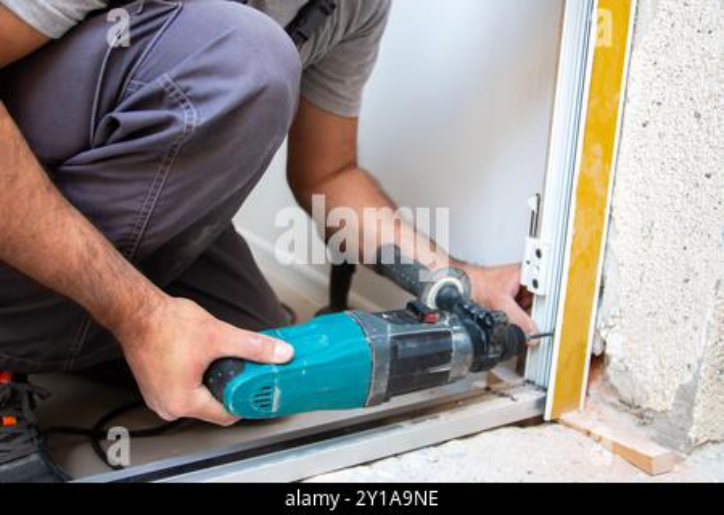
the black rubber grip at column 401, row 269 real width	0.1 feet
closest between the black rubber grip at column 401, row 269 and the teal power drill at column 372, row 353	the teal power drill
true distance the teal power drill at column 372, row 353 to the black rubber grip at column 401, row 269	0.8 feet
